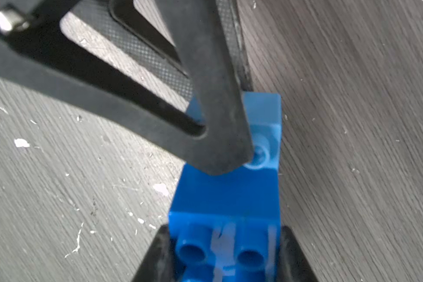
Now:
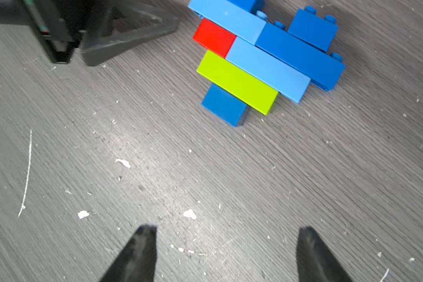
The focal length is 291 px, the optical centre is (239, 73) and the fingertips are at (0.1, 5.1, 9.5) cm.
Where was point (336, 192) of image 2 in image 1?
[340, 224]
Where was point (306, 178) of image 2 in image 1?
[312, 198]
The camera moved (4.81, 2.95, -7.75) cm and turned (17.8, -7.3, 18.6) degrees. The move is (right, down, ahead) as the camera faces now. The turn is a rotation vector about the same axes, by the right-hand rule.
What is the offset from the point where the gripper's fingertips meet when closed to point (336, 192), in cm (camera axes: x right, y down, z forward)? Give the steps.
Match in image 1: (340, 224)
Lens distortion: small
Corrected for the turn = (340, 224) rotated by (-17.8, 7.3, -18.6) degrees = (491, 317)
Parallax in x = 491 - 336 = 155 px
Pixels from centre = 491 - 239 = 252 px
Depth = (focal length × move right - pixels from centre × move ahead) / parallax = (291 × 4.81 - 252 × (-7.75)) / 155 = (1399.71 - (-1953)) / 155 = 3352.71 / 155 = 21.6 cm
Right of the camera ≈ 7.2 cm
Down from the camera ≈ 8.2 cm
From the fingertips = (right, down, depth) - fingertips = (7.2, 8.2, 21.6) - (0.1, 5.1, 9.5) = (7.1, 3.1, 12.1) cm
Between the fingers? no
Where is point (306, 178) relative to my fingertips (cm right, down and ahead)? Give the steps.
Match in image 1: (312, 198)
Lens distortion: small
Corrected for the turn = (312, 198) rotated by (-17.8, 7.3, -18.6) degrees = (436, 288)
Parallax in x = 436 - 306 = 130 px
Pixels from centre = 436 - 239 = 197 px
Depth = (focal length × move right - pixels from centre × move ahead) / parallax = (291 × 4.81 - 197 × (-7.75)) / 130 = (1399.71 - (-1526.75)) / 130 = 2926.46 / 130 = 22.5 cm
Right of the camera ≈ 5.1 cm
Down from the camera ≈ 7.6 cm
From the fingertips = (right, down, depth) - fingertips = (5.1, 7.6, 22.5) - (0.1, 5.1, 9.5) = (5.0, 2.5, 13.0) cm
Between the fingers? no
